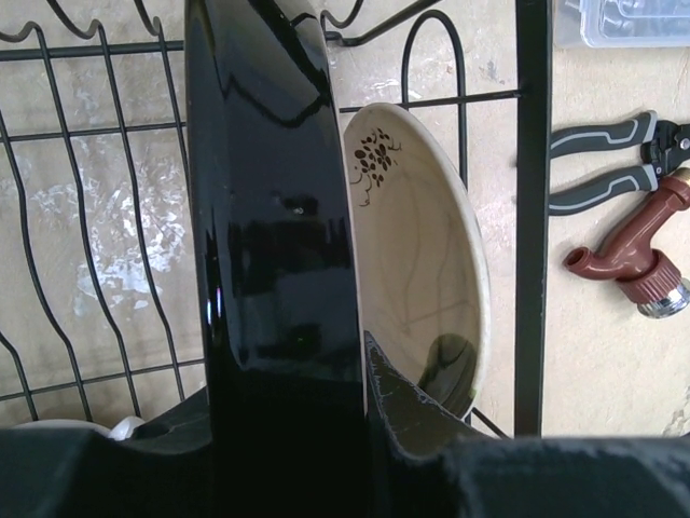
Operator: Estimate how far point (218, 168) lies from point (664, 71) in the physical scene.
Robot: 36.6 cm.
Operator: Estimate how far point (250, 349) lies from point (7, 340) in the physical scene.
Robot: 24.0 cm.
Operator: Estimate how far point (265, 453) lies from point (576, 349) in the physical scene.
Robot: 35.8 cm.
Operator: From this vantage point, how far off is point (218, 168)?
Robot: 6.5 cm.
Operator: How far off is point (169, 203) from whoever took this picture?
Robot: 26.5 cm.
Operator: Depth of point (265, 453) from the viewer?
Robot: 6.4 cm.
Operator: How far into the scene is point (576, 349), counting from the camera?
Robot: 36.3 cm.
